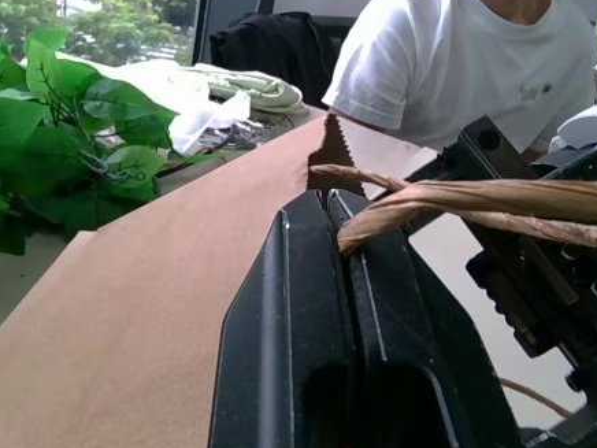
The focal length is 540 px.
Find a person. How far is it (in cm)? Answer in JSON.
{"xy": [463, 43], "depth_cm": 84.7}
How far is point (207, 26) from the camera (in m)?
1.121
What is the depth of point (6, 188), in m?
0.363
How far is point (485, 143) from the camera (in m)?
0.131
